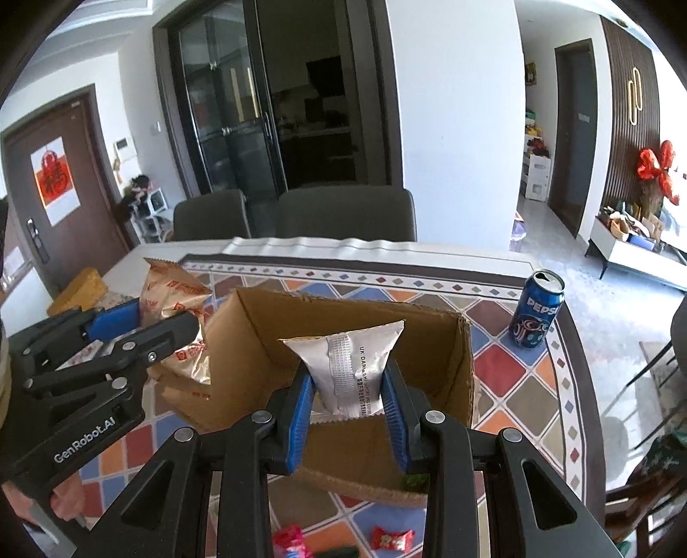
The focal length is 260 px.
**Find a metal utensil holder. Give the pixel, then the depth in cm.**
This image doesn't seem to have a metal utensil holder in it.

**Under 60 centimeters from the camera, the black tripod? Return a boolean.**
No black tripod in view, so I can't say.

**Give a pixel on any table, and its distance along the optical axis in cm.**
507,386, 29.0 centimeters

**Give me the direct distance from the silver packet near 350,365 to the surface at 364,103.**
149.1 centimeters

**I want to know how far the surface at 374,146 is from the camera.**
129.9 centimeters

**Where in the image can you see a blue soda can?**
536,310

